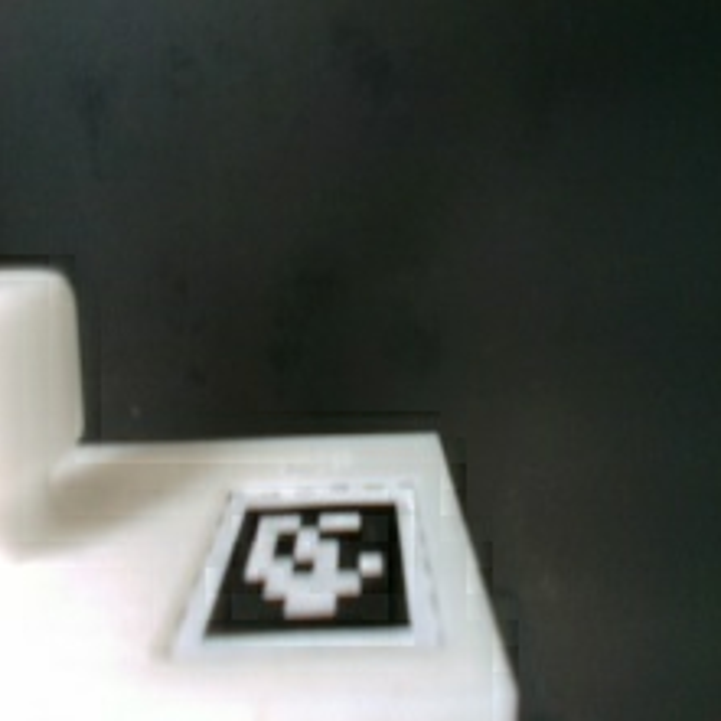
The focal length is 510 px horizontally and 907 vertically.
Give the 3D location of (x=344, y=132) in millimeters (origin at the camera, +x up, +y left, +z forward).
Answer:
(30, 4, 119)

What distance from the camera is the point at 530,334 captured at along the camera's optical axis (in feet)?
0.408

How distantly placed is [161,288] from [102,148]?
0.022 meters

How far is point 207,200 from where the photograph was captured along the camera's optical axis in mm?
123

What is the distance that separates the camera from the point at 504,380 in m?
0.127

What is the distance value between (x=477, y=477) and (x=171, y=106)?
0.294 feet

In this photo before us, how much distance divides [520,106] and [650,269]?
0.038 meters

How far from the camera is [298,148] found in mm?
120

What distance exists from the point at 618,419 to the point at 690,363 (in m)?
0.018

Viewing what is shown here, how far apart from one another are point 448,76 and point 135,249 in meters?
0.078

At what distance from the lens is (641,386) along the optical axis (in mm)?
125

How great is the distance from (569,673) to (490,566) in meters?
0.028

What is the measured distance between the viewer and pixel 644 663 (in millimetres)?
137

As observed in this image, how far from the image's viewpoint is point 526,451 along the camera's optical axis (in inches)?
5.09

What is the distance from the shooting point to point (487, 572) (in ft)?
0.443

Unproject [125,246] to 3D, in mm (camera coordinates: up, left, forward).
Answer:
(16, 57, 126)

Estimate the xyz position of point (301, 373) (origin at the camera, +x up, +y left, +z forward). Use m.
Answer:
(-0.002, 0.015, 0.129)

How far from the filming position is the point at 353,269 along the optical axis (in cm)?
12.4
